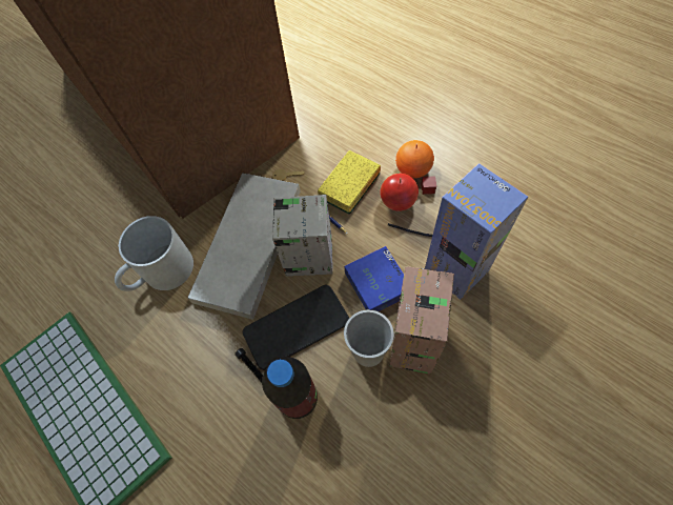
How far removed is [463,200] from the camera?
0.597 metres

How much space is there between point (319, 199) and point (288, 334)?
212mm

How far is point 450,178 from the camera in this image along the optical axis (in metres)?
0.867

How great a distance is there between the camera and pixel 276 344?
0.739m

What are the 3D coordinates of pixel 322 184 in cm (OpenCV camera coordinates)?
(-2.5, -11.9, 84.8)

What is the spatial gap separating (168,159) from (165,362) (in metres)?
0.316

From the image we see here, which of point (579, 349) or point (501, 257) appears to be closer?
point (579, 349)

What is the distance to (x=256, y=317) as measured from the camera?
76.9 centimetres

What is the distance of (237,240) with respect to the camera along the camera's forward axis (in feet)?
2.645

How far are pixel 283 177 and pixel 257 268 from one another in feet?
0.647

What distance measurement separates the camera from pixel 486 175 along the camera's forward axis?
61.1 centimetres

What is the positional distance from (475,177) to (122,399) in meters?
0.588

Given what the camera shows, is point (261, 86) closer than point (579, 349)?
No

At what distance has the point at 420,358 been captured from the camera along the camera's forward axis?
0.652 metres

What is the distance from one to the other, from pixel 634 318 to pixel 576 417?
7.00 inches

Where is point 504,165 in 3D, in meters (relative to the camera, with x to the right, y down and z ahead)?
(0.294, -0.153, 0.872)

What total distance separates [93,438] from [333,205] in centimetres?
52.0

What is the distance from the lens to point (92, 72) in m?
0.564

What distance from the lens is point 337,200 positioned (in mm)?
831

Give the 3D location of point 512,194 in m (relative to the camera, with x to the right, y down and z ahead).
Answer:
(0.211, -0.070, 0.597)
